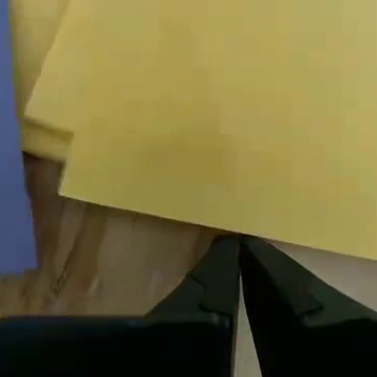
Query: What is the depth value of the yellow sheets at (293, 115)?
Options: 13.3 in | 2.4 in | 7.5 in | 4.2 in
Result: 4.2 in
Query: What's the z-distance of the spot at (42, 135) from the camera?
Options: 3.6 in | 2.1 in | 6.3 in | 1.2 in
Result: 3.6 in
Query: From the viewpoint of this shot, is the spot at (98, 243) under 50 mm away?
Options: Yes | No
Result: No
